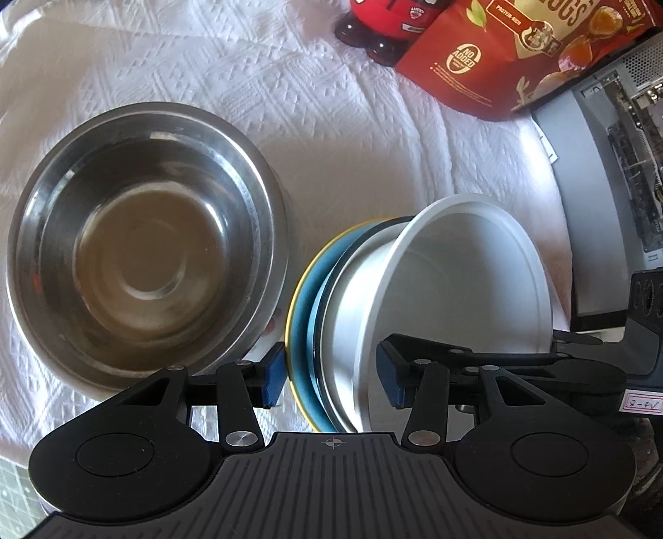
How far off is the spot at pixel <251, 449> from whoever took this picture? I need it in centimeters. No need to be exact.
6 cm

How far off is the white bowl at pixel <468, 281> from whoever took this picture? I need it in centimeters. No need to be exact.
18 cm

How far is the spot at pixel <355, 88> from me, looking through this camera? I need it in centimeters. No need to be exact.
28 cm

How far from the camera would you say the cloth at pixel <332, 125> is? I need it in centimeters. No need to be exact.
26 cm

What distance separates the steel bowl at pixel <140, 249> from the camera? I need it in centimeters. No need to be exact.
18 cm

